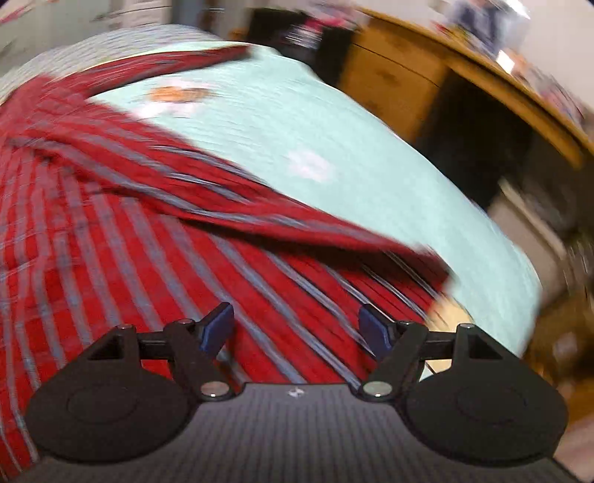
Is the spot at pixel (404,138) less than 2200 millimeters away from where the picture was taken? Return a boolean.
true
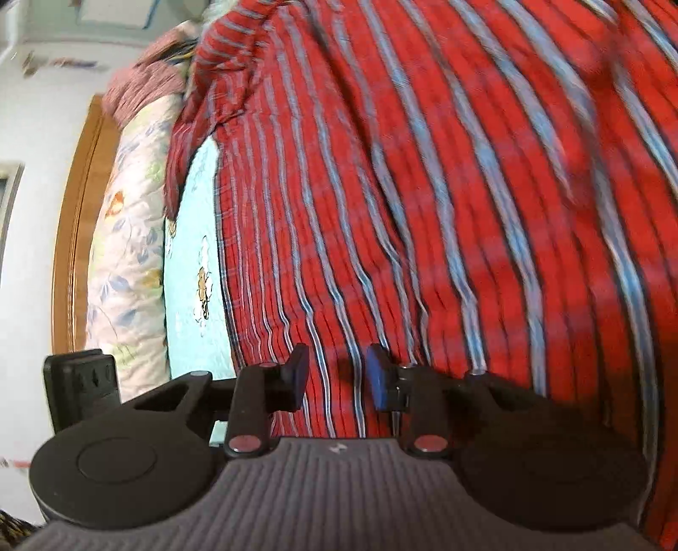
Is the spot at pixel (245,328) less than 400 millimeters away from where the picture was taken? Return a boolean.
true
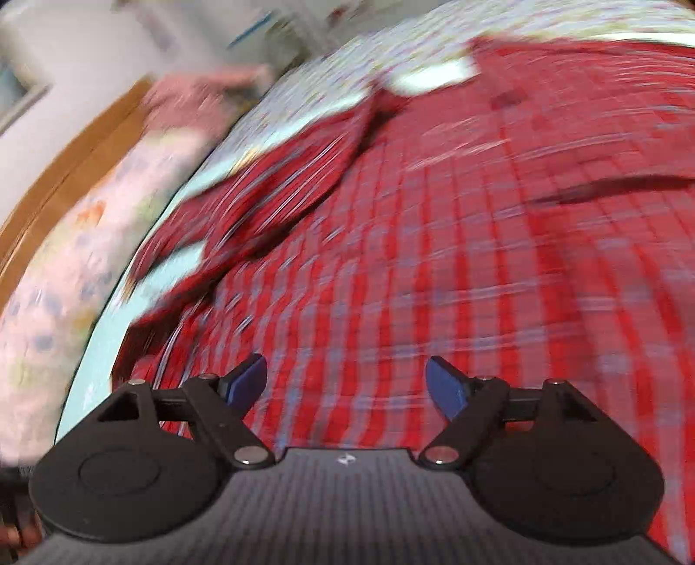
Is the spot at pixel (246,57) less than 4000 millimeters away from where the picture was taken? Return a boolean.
true
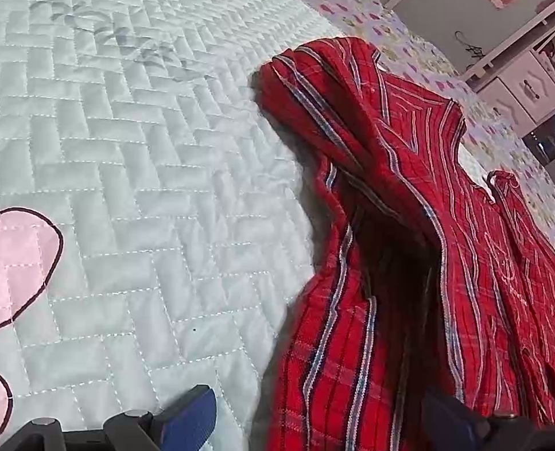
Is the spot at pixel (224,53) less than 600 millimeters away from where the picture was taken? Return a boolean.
true
